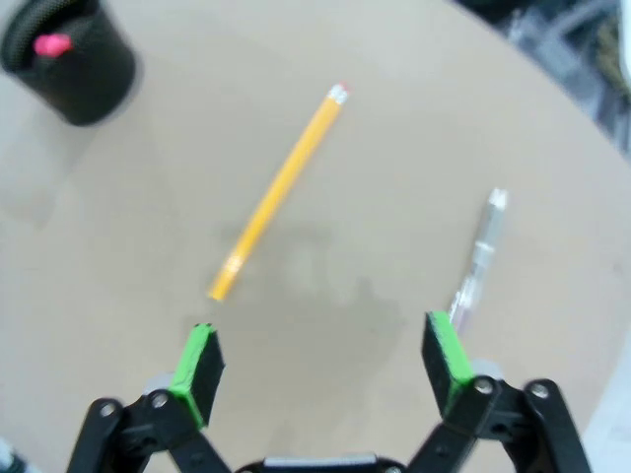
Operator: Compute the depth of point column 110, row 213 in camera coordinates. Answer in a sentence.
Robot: The estimated depth of point column 110, row 213 from the camera is 23.0 centimeters.
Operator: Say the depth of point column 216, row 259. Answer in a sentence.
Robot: The distance from the camera to point column 216, row 259 is 24.1 centimeters.
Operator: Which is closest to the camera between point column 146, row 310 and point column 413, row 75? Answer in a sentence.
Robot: Comparing point column 146, row 310 with point column 413, row 75, the nearer to the camera is point column 146, row 310.
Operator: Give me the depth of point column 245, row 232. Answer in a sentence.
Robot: The camera sees point column 245, row 232 at a depth of 24.4 centimeters.
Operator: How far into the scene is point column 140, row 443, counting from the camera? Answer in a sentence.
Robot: From the viewpoint of this photo, point column 140, row 443 is 8.4 centimeters away.
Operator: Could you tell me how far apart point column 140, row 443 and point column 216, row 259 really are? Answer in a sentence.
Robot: The 3D distance between point column 140, row 443 and point column 216, row 259 comes to 16.6 centimeters.
